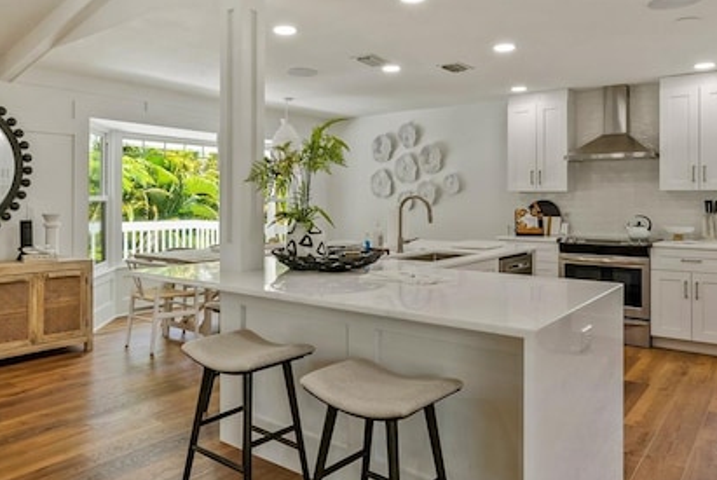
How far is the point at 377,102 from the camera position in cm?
629

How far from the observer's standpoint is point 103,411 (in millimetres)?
3362

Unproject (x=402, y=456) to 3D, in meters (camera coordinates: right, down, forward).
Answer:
(0.17, 0.85, 2.34)

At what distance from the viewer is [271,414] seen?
110 inches

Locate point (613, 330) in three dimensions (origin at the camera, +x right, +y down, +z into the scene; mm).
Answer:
(1024, 359, 2355)

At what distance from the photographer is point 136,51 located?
405 centimetres

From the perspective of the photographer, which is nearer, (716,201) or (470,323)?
(470,323)

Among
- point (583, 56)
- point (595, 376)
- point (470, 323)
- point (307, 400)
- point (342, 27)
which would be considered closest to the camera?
point (470, 323)

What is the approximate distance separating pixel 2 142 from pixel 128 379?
2.24m

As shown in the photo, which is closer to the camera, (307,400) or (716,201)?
(307,400)

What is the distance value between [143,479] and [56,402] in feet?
4.24

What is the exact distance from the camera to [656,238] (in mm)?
5353

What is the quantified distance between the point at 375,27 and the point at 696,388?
314cm

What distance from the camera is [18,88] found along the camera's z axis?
15.0ft

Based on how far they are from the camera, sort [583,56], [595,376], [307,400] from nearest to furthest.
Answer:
[595,376] < [307,400] < [583,56]

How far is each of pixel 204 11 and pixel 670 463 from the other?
3311 mm

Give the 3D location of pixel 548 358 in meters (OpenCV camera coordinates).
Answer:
(0.58, 0.36, 1.79)

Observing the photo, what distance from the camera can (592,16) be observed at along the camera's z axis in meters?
3.35

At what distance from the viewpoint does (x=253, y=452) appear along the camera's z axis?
9.34ft

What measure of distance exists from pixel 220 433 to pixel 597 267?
11.7 feet

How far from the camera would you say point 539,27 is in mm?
3565

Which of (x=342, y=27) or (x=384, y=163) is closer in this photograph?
(x=342, y=27)

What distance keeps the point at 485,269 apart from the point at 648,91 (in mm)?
2667
